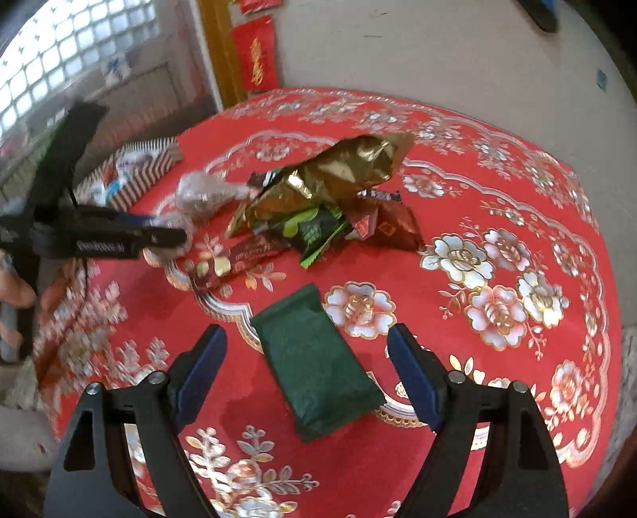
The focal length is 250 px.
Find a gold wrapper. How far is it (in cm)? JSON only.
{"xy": [361, 162], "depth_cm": 13.6}
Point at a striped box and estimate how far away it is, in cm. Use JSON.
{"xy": [164, 150], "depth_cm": 31.2}
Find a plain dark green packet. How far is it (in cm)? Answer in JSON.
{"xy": [328, 391], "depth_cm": 12.5}
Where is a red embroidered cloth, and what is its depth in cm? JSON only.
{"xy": [509, 292], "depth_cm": 15.1}
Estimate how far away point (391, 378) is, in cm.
13.3
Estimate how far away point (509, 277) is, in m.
0.16
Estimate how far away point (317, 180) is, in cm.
16.3
